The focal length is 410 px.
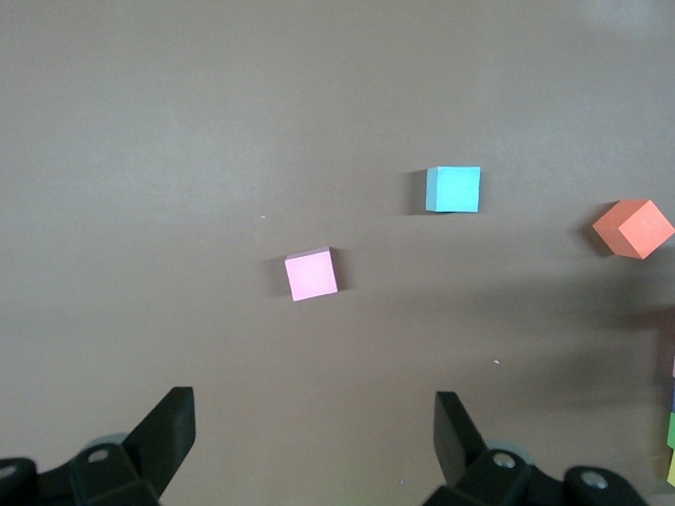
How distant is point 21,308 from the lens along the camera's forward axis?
623mm

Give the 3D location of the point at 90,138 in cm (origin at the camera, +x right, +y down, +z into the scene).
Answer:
(-36.5, -17.3, 59.0)

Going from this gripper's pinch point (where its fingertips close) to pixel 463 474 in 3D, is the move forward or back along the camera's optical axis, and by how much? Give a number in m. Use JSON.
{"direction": "back", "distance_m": 0.048}

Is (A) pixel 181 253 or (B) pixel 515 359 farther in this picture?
(B) pixel 515 359

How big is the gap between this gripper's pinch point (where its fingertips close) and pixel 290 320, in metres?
0.482

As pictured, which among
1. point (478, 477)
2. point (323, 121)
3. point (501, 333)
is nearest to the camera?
point (478, 477)

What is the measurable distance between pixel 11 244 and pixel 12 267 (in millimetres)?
35

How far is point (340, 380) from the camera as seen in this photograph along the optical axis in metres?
0.657

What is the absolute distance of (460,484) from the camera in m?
0.096

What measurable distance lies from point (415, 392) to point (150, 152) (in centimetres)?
55.2

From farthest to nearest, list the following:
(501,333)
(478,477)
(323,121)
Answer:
(501,333)
(323,121)
(478,477)

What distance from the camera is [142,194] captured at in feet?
1.981

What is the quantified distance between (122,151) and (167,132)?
0.071 m

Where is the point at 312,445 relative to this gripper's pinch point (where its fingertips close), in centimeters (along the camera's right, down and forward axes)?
(-3.6, 24.8, 50.8)

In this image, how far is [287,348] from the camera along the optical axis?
0.647 metres

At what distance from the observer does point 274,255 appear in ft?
2.047

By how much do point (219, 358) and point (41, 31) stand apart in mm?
534

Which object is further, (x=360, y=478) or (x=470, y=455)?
(x=360, y=478)

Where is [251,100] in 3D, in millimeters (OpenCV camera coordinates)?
(-129, -227, 589)

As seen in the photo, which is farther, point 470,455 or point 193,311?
point 193,311

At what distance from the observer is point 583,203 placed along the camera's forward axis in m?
0.626

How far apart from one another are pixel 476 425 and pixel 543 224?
346 millimetres

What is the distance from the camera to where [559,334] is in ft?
2.155

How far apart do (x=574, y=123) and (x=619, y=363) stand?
395 mm

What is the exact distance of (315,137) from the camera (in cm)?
60.0

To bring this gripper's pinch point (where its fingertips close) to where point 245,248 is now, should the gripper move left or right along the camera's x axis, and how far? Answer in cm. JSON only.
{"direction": "left", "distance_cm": 13.5}

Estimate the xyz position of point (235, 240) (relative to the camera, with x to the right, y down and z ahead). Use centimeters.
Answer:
(-15.9, -2.5, 61.9)
